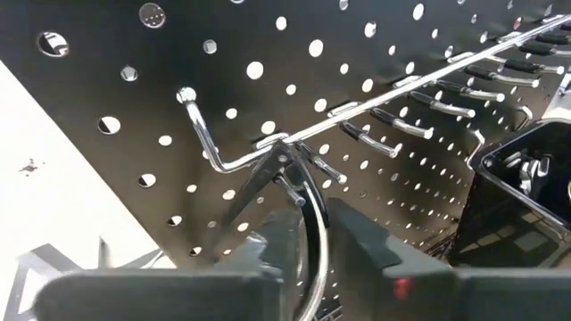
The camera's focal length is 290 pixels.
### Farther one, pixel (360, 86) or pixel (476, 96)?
pixel (476, 96)

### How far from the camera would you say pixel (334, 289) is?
approximately 23.1 centimetres

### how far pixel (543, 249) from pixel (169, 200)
approximately 21.9 centimetres

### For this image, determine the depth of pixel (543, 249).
approximately 17.7 centimetres

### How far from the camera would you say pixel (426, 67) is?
approximately 14.4 centimetres

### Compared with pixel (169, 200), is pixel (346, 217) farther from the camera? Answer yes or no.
no

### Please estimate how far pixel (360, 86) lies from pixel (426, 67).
approximately 4.1 centimetres

